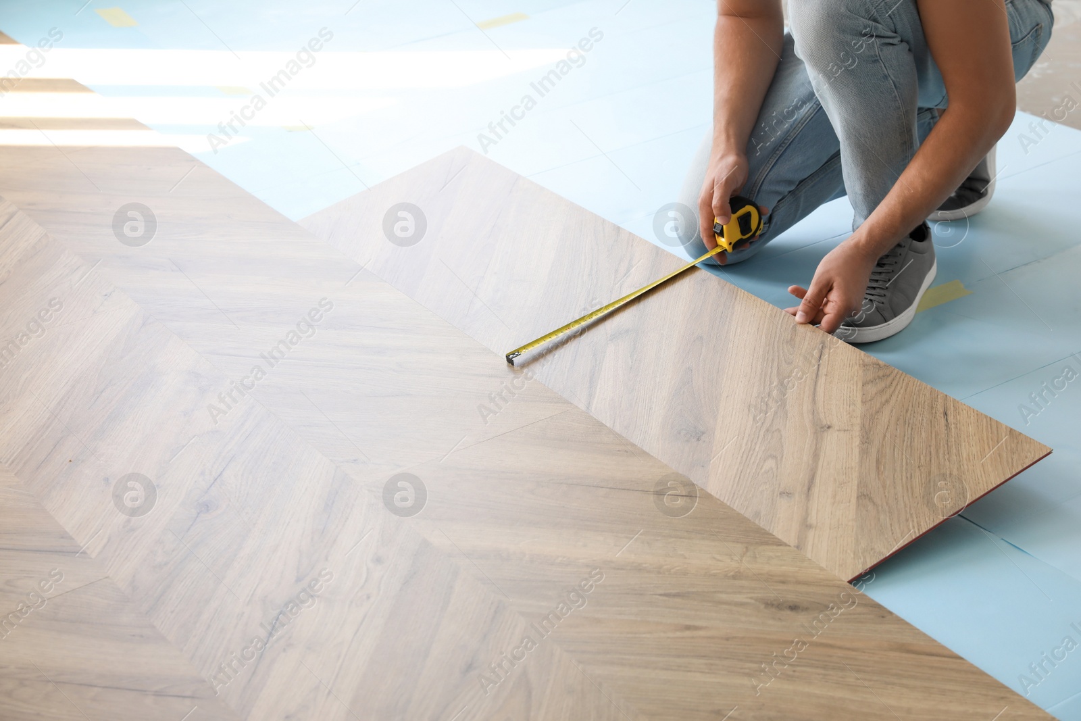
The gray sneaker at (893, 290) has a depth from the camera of 1.8 m.
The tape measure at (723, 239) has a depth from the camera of 1.8 m.
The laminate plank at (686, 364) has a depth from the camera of 1.6 m.
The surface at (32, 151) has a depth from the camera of 2.1 m.
